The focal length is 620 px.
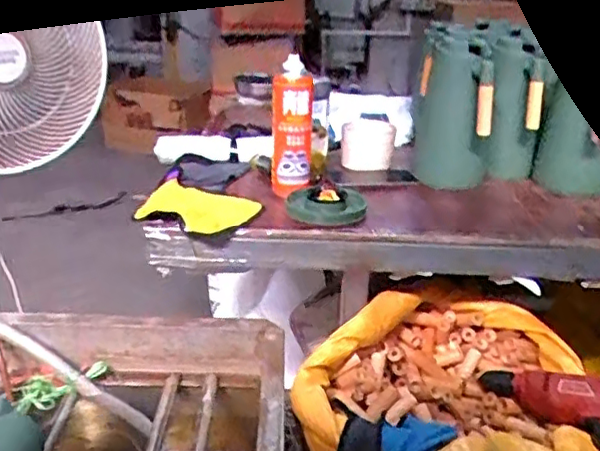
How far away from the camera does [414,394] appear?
3.065 ft

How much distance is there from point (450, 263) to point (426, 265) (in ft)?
0.122

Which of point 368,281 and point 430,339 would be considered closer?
point 368,281

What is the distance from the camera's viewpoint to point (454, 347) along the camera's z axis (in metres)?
1.031

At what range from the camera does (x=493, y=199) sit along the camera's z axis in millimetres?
1105

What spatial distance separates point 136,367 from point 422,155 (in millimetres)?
629

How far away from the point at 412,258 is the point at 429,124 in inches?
14.09

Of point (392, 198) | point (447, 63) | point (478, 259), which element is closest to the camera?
point (478, 259)

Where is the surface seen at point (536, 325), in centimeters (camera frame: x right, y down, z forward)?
(37.8, 16.0, 98.6)

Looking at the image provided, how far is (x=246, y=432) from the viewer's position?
1.009 meters

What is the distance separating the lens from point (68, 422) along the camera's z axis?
947mm

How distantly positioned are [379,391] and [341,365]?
73mm

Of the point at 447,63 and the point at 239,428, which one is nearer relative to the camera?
the point at 239,428

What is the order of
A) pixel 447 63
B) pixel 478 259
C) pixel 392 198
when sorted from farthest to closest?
pixel 447 63 → pixel 392 198 → pixel 478 259

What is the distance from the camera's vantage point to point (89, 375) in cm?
95.7

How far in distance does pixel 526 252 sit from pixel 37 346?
0.760 metres

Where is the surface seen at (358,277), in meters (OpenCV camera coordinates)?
(0.089, 0.080, 0.944)

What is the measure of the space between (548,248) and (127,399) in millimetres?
687

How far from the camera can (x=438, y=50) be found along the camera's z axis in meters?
1.202

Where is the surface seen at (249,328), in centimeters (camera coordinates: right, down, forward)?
(-7.7, 15.8, 94.7)

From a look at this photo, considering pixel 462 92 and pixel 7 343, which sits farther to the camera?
pixel 462 92

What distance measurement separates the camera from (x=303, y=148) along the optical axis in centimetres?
101.1

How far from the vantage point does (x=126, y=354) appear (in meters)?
0.967
